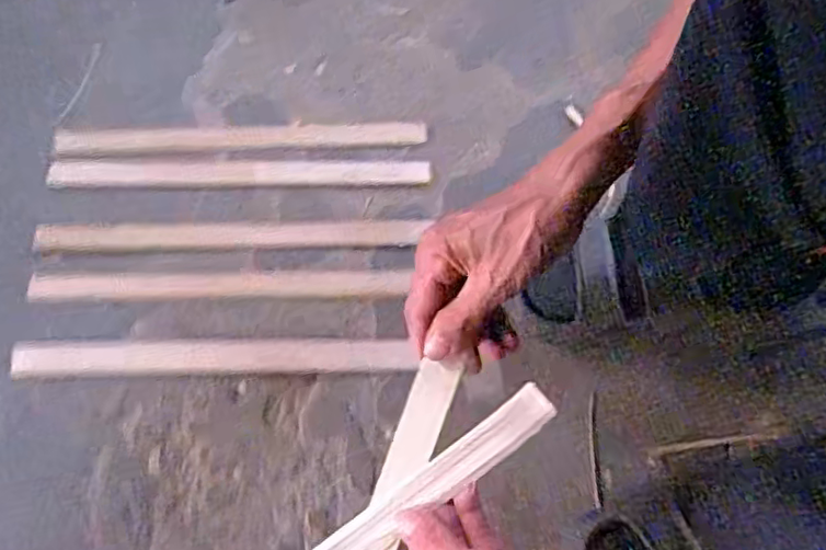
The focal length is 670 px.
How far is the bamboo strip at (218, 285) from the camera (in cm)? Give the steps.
Endpoints: (27, 287), (409, 282)
Real size ≈ 31.6 cm
Size in pixels = √((409 − 27)² + (287 − 282)²) = 382 px
Distance from the camera = focal length × real size ÷ size in pixels = 670 × 31.6 ÷ 382 = 55.4 cm
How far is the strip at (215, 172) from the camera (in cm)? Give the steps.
Endpoints: (46, 172), (433, 172)
Real size ≈ 34.5 cm
Size in pixels = 433 − 46 = 387 px
Distance from the camera = focal length × real size ÷ size in pixels = 670 × 34.5 ÷ 387 = 59.7 cm
